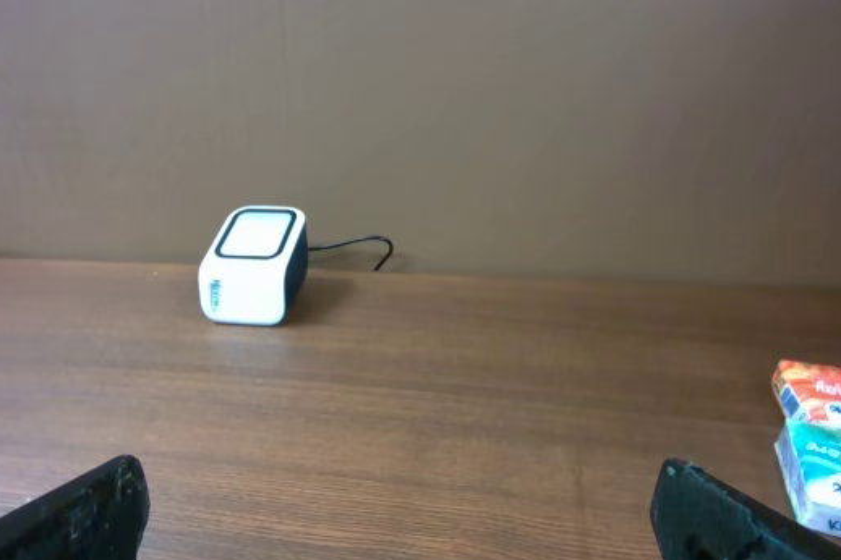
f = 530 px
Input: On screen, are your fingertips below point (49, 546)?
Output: no
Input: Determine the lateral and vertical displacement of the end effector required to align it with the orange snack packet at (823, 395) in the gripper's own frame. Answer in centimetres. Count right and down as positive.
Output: [29.5, 14.7]
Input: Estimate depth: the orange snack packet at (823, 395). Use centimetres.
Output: 36.4
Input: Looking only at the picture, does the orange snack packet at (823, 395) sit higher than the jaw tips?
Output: yes
